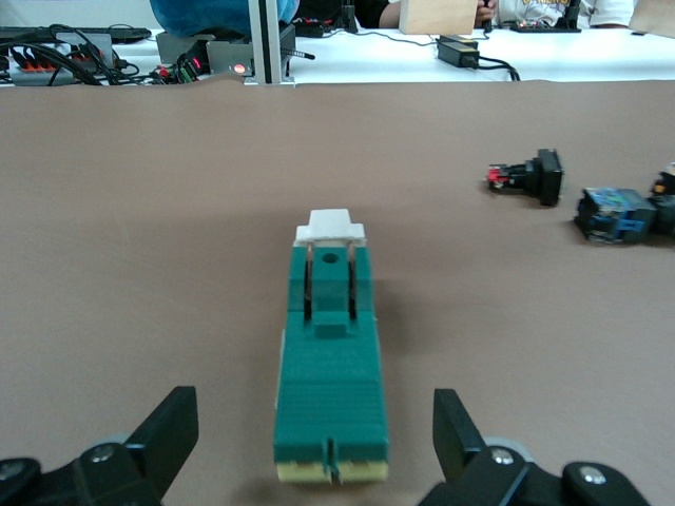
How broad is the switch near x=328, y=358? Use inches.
1.7in

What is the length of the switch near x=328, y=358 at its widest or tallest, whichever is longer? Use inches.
Estimated 5.6in.

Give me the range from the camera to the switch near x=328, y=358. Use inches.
Close to 7.0in.

